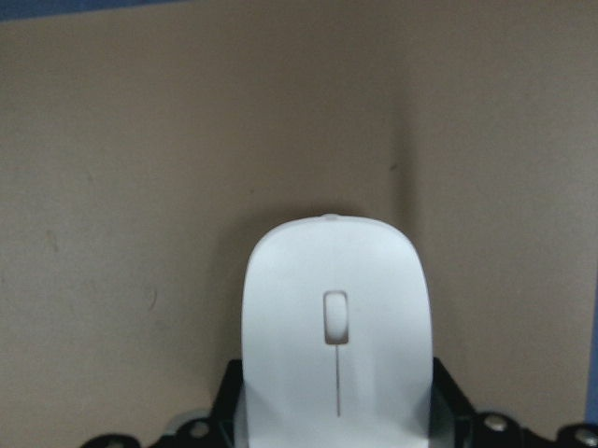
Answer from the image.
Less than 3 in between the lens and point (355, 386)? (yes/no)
No
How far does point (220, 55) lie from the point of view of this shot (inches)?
5.4 in
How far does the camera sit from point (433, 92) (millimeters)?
140 mm
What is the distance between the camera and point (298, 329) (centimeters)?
13.7 cm
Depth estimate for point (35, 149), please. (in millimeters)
146 mm
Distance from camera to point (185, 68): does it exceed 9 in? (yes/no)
No
